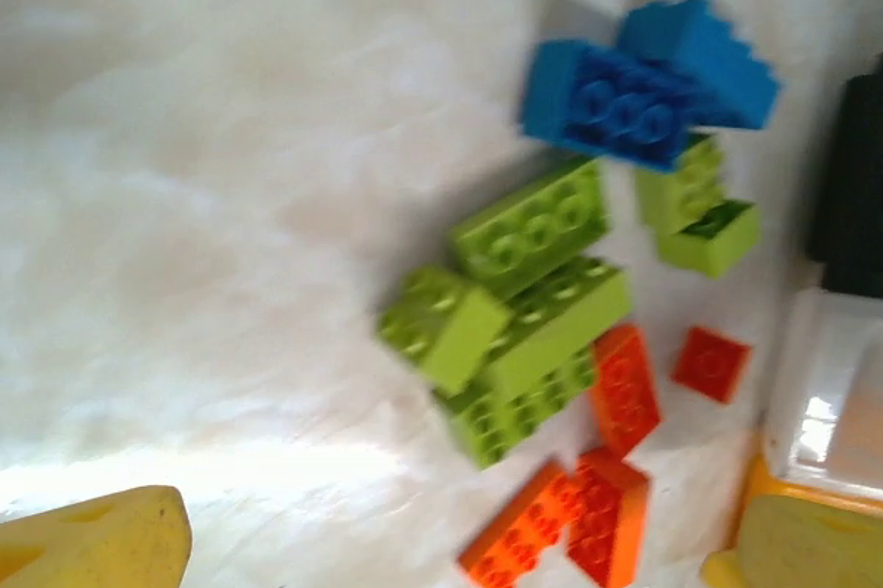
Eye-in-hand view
Query: lateral delta fingertips to the white bin at [860, 409]
In centimetres, please. Round it.
Result: 29 cm to the right
Query: please estimate depth for the white bin at [860, 409]
In centimetres, please. Round it.
Result: 41 cm
